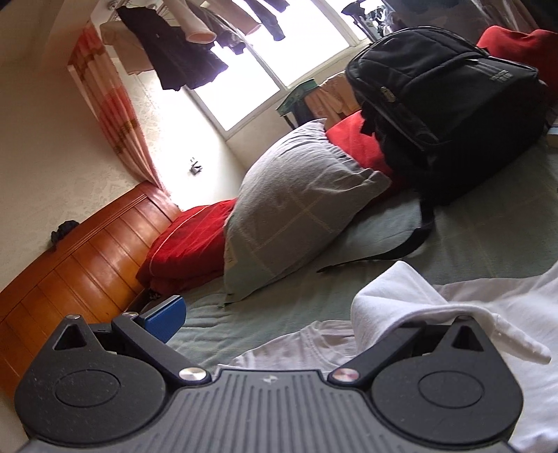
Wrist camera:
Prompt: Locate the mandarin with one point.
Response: I can't answer that: there isn't a mandarin in the photo.

Prompt: Give the pixel coordinates of the black backpack.
Response: [446, 105]

Prompt: distance from camera to the point at [296, 263]? No need to be exact.
Response: Estimated at 21 inches.

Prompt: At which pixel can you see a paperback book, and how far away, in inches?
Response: This image doesn't seem to have a paperback book in it.

